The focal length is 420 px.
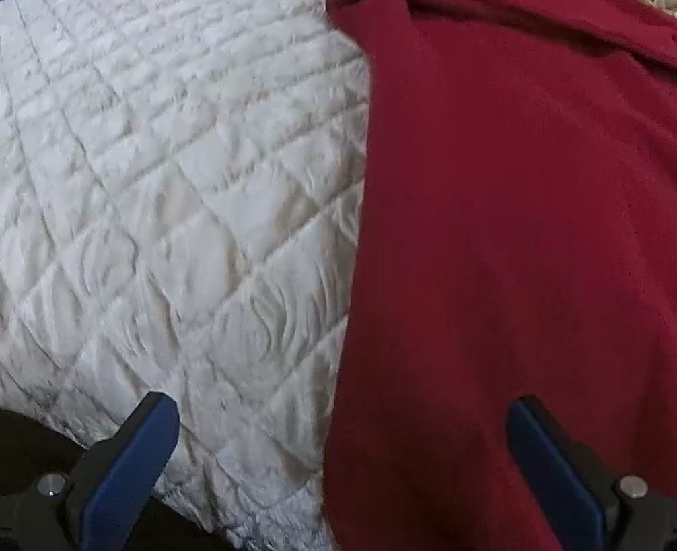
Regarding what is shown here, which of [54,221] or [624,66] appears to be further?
[624,66]

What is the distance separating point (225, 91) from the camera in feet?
0.609

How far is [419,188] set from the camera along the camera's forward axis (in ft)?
0.448

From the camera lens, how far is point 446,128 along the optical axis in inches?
6.02

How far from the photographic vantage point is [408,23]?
0.671ft

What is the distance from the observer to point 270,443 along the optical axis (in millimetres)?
136

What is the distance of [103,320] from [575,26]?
0.337m

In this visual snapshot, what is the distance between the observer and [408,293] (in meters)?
0.124

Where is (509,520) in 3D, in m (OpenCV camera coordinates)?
(0.053, 0.075, 0.103)

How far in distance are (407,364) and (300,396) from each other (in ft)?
0.129

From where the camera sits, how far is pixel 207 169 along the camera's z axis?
158mm

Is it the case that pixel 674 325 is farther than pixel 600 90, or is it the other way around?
pixel 600 90

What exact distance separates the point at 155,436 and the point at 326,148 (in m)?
0.126

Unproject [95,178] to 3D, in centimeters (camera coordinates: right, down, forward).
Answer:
(-10.8, -4.4, 15.8)

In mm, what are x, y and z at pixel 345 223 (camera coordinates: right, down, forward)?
(3, -19, 149)

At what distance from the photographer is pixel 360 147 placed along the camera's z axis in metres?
0.168

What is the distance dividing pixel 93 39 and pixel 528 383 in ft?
1.109

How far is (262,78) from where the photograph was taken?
19.3 centimetres

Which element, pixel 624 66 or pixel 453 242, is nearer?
pixel 453 242

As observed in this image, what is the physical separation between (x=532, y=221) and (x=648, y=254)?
0.205 feet

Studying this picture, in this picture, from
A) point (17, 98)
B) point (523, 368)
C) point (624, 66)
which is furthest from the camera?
point (624, 66)

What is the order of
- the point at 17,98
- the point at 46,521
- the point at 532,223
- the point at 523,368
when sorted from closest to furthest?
the point at 46,521
the point at 523,368
the point at 532,223
the point at 17,98

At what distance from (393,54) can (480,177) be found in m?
0.083
